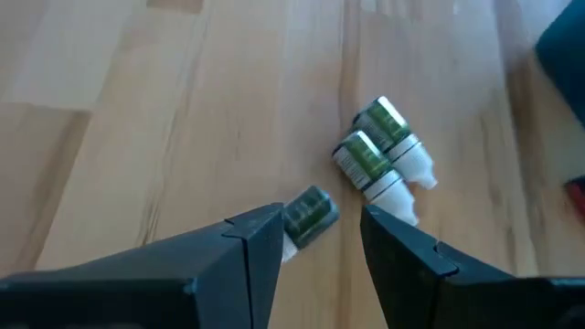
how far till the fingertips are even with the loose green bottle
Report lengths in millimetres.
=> 9
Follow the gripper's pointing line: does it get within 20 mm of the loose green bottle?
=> Yes
